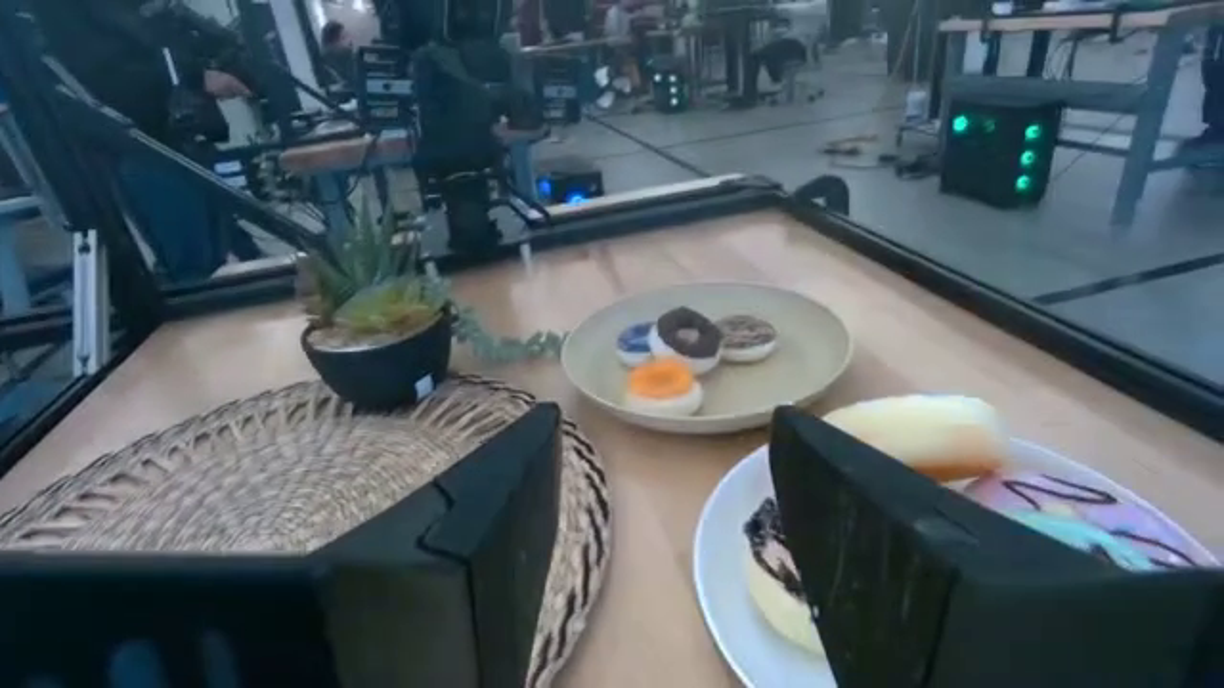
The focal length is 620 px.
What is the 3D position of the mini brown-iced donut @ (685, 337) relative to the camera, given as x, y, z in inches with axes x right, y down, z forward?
[2.1, -0.1, 16.8]
